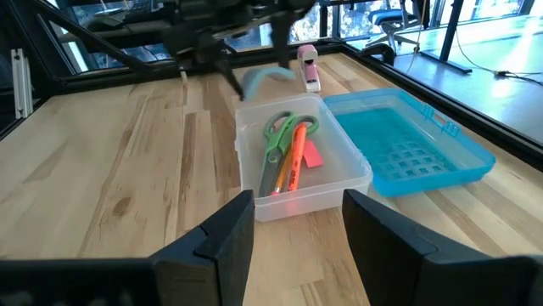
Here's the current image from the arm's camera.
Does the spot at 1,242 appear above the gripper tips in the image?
No
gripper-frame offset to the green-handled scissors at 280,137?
Left 6 millimetres, down 53 millimetres, forward 261 millimetres
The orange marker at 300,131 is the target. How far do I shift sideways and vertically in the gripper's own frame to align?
Right 21 millimetres, down 45 millimetres
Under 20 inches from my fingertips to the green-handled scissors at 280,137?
Yes
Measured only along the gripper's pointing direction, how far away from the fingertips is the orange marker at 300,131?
260 millimetres
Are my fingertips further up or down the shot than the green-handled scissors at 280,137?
Down
